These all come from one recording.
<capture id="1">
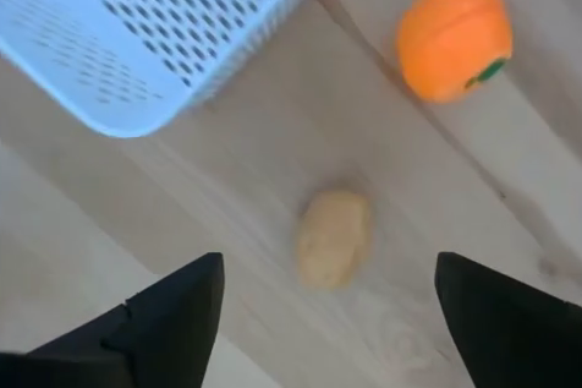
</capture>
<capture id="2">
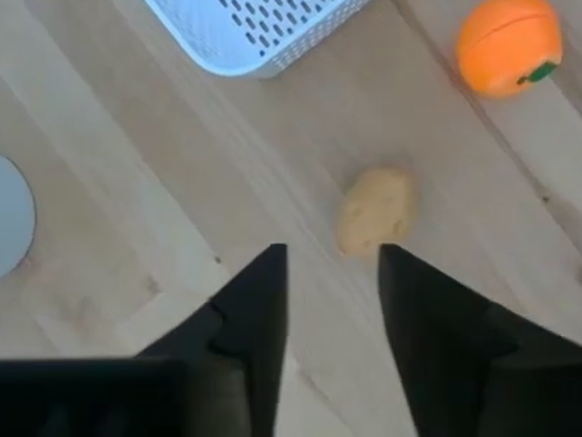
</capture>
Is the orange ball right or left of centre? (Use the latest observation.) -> right
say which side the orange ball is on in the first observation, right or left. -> right
